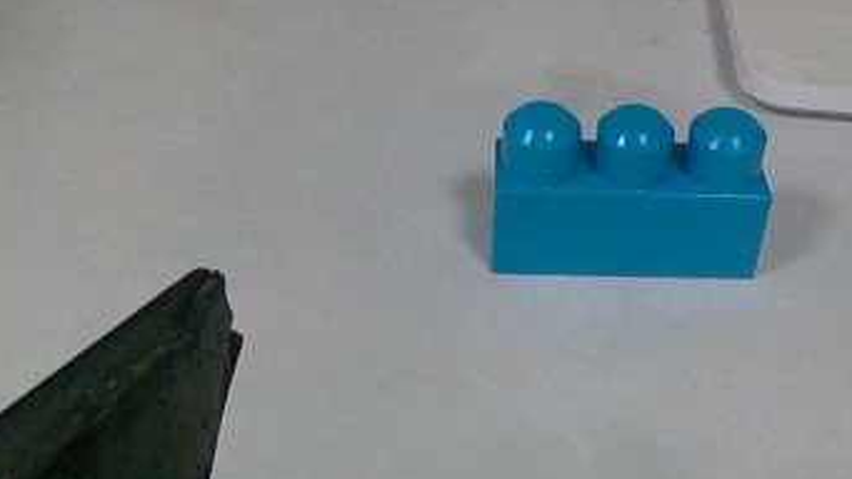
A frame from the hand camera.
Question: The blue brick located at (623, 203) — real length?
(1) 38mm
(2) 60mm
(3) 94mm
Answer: (3) 94mm

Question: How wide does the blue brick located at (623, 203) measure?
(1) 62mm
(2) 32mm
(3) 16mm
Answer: (1) 62mm

